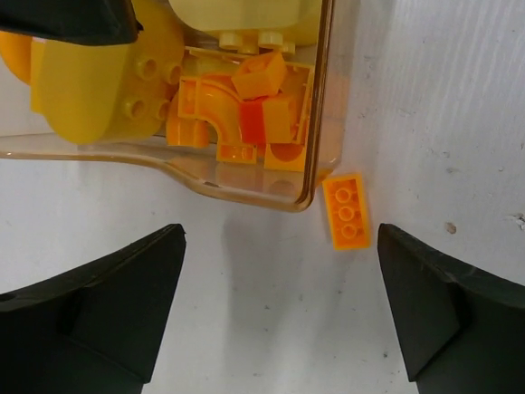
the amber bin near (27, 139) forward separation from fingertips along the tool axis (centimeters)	8
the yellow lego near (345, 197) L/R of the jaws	right
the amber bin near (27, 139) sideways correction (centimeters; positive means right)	-15
